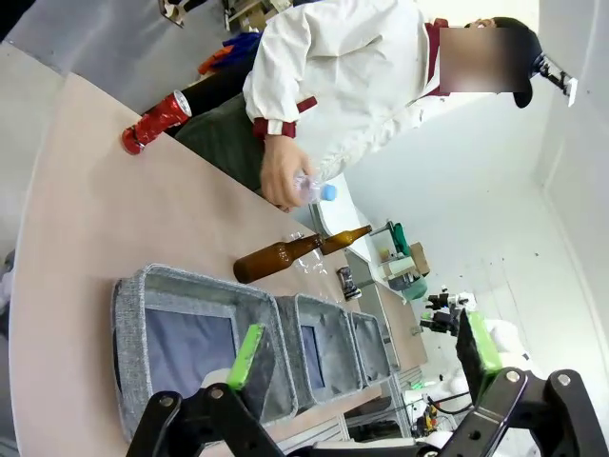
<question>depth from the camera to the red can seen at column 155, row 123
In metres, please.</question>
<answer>About 0.500 metres from the camera.</answer>
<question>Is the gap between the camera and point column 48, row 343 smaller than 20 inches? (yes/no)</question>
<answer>yes</answer>
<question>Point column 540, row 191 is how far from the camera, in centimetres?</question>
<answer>About 298.9 centimetres from the camera.</answer>
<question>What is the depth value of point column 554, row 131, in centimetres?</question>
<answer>230.7 centimetres from the camera.</answer>
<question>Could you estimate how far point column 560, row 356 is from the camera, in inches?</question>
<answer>Estimated at 95.3 inches.</answer>
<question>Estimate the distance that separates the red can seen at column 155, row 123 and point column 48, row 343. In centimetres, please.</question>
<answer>Just about 36.6 centimetres.</answer>
